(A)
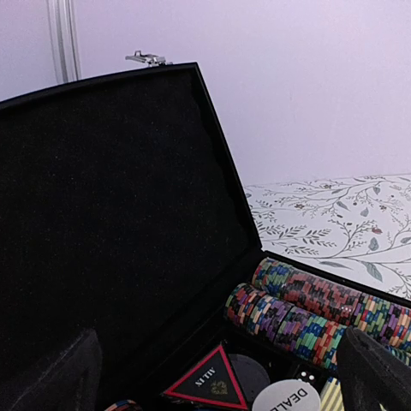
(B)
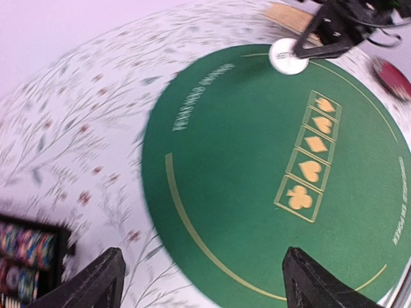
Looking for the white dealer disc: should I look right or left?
right
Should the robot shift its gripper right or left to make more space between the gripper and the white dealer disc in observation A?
left
